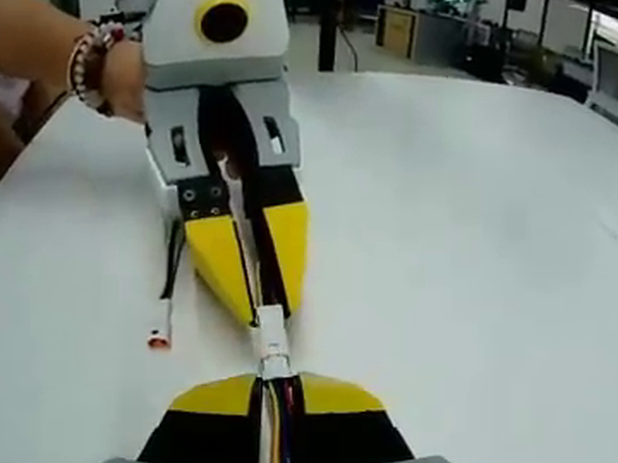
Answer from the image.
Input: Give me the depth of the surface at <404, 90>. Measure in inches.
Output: That's 21.1 in.
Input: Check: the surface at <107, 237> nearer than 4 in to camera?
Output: no
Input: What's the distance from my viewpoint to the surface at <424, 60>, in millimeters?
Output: That's 4136 mm.
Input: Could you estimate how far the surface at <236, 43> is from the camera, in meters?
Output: Roughly 0.160 m from the viewpoint.
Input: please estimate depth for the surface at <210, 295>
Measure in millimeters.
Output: About 187 mm.
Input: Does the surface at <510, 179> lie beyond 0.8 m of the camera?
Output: no
